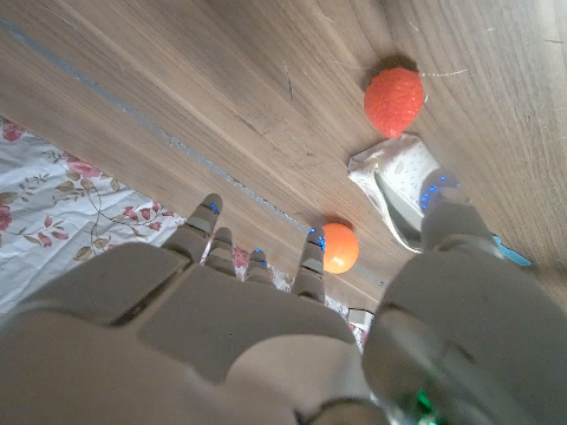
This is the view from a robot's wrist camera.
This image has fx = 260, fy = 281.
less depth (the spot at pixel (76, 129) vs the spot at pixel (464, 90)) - the spot at pixel (464, 90)
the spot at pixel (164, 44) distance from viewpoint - 0.24 m
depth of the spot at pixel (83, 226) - 0.50 m
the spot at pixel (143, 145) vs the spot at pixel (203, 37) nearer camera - the spot at pixel (203, 37)
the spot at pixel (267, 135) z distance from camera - 0.30 m
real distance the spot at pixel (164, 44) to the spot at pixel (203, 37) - 0.04 m
